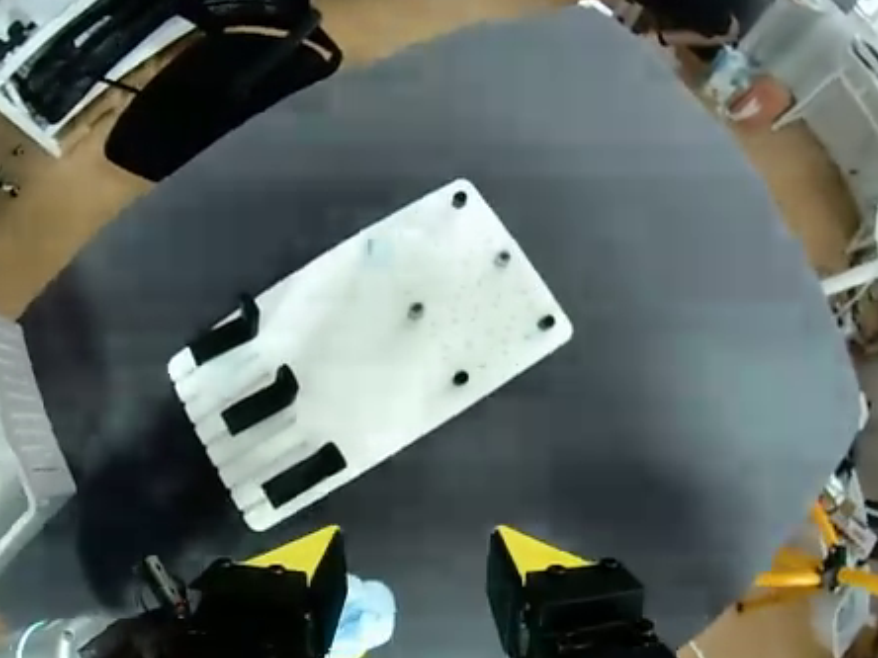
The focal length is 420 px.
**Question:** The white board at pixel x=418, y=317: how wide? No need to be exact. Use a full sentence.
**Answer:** For the white board at pixel x=418, y=317, the width is 6in.

